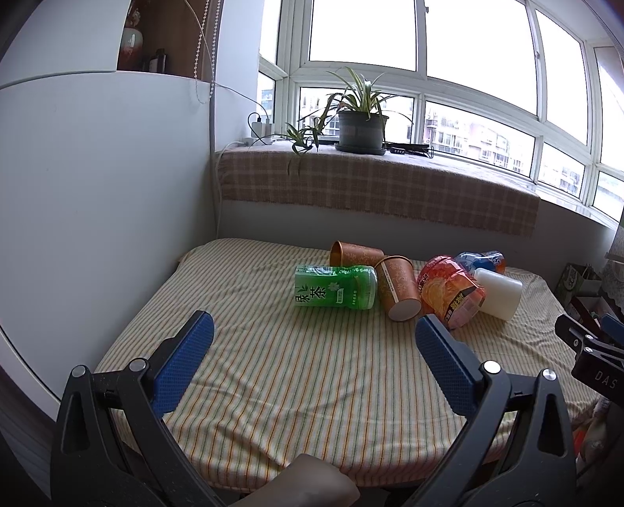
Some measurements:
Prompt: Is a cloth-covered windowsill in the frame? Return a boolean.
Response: True

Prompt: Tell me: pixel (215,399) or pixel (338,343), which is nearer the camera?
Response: Pixel (215,399).

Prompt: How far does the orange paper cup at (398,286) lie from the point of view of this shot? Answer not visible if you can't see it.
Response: 33 cm.

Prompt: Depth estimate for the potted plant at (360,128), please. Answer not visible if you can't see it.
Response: 57 cm.

